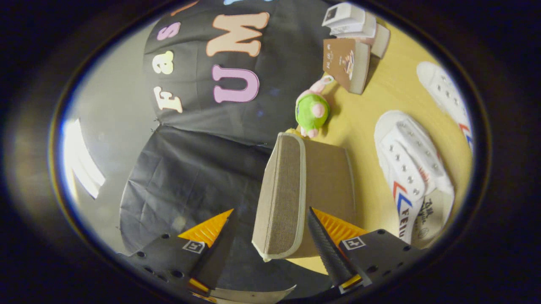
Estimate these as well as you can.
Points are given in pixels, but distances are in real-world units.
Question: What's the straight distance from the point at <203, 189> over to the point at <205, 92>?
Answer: 77.1 centimeters

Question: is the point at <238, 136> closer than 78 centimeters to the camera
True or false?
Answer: false

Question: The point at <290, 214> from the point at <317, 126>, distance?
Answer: 34.5 centimeters

